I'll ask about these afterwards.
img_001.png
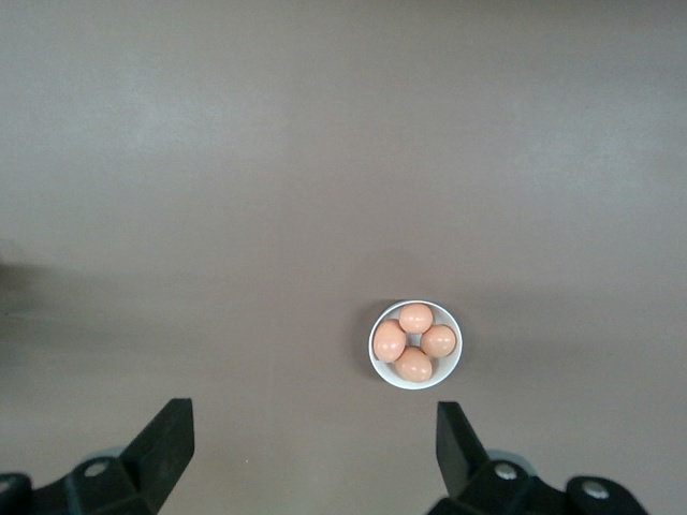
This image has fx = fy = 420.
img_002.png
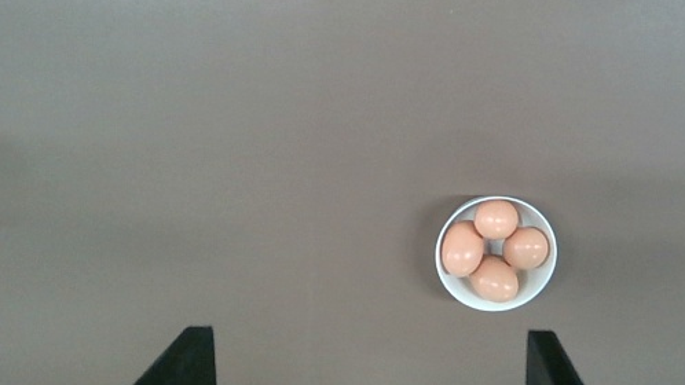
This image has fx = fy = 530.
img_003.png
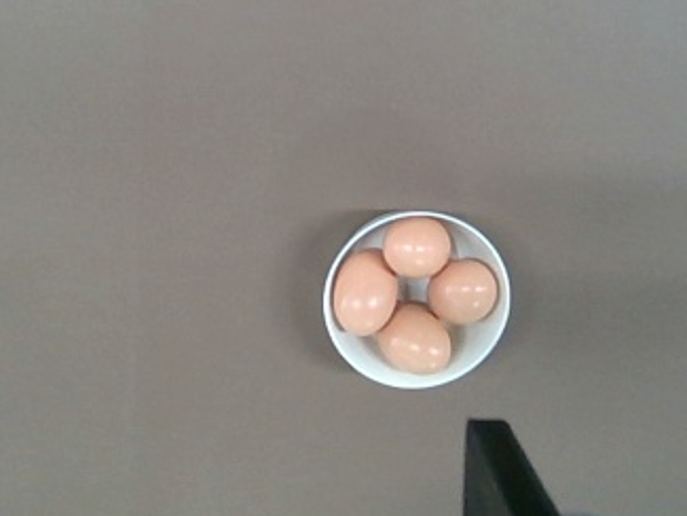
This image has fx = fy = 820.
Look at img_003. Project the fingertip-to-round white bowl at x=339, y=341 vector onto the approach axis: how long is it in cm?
About 35.3 cm along the axis.

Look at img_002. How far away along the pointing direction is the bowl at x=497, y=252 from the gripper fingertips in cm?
Close to 36.8 cm.

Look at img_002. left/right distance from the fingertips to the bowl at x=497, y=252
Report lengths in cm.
Should be 10.2 cm to the right.

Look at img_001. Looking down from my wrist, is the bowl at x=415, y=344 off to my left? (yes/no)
no

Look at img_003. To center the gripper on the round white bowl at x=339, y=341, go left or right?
Should be right.

